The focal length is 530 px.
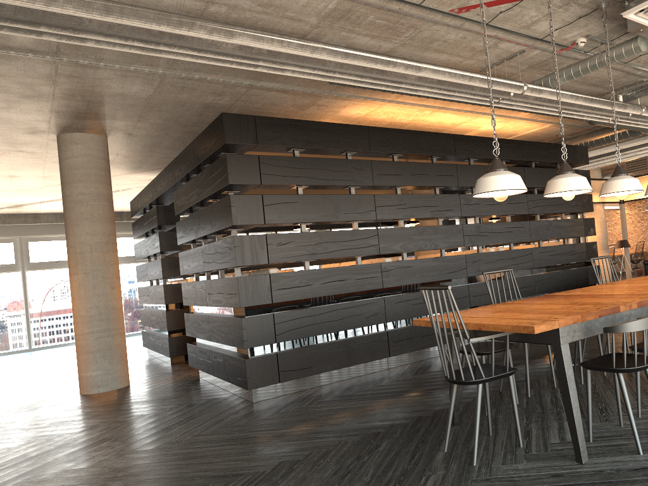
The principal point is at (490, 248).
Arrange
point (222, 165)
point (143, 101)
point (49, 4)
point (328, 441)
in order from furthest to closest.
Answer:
point (143, 101), point (222, 165), point (328, 441), point (49, 4)

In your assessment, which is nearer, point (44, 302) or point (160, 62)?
point (160, 62)

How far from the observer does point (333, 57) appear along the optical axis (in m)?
3.82

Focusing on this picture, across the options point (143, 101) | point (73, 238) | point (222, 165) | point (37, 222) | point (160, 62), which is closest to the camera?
point (160, 62)

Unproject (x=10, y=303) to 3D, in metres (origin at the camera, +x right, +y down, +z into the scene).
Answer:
(-10.85, 1.24, 11.89)

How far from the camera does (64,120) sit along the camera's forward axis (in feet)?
19.0

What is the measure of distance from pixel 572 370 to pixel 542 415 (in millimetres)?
976

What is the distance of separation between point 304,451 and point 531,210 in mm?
4835

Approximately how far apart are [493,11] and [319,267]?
13.3m

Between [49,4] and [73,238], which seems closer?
[49,4]

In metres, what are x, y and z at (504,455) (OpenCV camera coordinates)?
(0.08, 1.21, 3.08)

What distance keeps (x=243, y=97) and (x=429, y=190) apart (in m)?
4.26

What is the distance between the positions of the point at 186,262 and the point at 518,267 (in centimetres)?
418

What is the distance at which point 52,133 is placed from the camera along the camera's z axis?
618 centimetres

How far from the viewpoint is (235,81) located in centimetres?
513

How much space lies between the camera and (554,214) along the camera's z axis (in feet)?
27.1

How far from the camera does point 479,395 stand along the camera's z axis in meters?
3.04

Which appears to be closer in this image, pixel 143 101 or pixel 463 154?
pixel 143 101

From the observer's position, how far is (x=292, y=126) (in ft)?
17.5

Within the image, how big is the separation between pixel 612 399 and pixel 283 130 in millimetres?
4019

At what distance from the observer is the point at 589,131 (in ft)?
29.7

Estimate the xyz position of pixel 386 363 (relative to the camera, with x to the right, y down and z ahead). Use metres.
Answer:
(-1.17, 1.30, 5.92)

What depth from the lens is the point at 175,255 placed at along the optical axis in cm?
964
